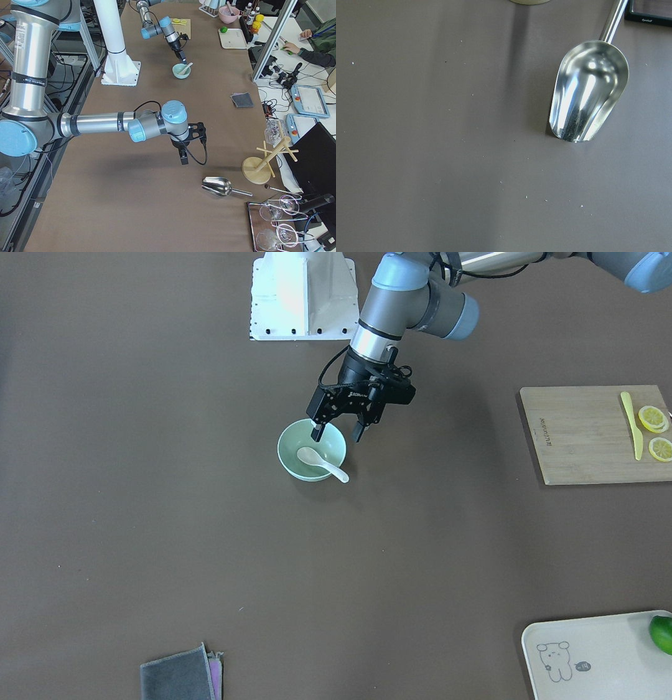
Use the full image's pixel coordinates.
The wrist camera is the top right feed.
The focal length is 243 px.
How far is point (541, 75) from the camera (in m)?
0.387
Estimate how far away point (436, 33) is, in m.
0.399
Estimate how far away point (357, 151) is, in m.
0.366
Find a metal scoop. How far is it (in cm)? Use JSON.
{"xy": [588, 94], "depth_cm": 35.9}
